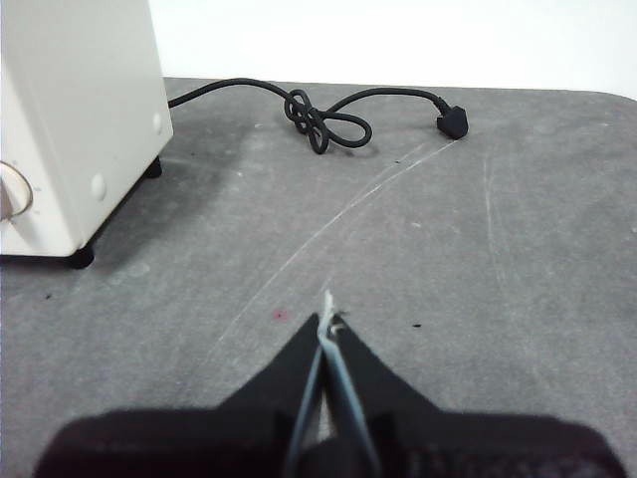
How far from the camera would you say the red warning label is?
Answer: not in the image
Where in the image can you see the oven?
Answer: (71, 120)
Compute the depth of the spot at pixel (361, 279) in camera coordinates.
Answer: 32.1 centimeters
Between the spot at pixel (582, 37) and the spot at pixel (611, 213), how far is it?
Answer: 37.6 centimeters
